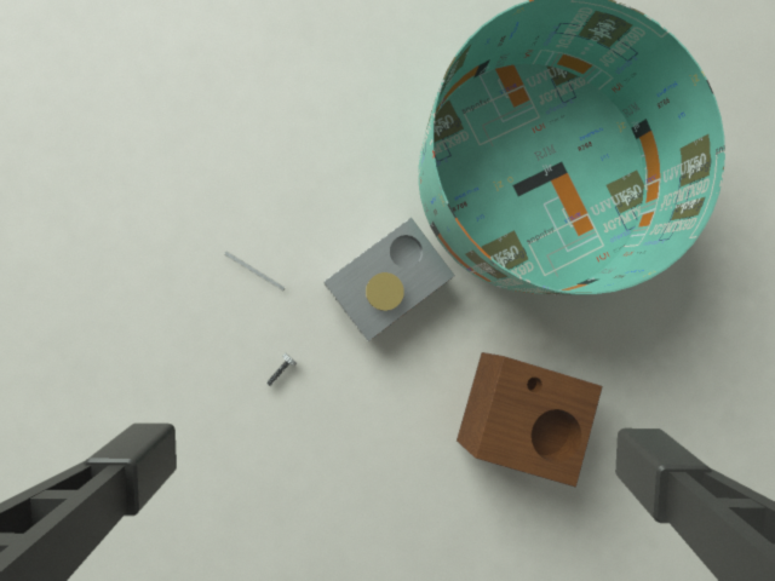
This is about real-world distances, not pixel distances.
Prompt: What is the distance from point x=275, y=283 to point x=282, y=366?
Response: About 6 cm

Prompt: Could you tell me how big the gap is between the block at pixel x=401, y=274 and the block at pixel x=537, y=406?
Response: About 6 cm

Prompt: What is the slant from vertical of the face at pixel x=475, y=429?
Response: About 0°

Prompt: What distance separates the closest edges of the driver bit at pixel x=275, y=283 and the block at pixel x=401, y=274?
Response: About 3 cm

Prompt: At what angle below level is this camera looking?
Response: About 83°

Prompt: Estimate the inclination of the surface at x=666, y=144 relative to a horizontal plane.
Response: About 86°

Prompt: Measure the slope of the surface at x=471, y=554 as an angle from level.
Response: About 0°

